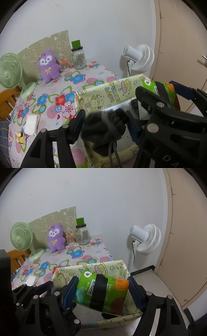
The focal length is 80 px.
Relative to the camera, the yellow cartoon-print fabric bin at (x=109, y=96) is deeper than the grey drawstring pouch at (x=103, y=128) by 0.124 metres.
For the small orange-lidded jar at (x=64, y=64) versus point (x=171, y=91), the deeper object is the small orange-lidded jar at (x=64, y=64).
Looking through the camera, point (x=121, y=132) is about 0.080 metres away.
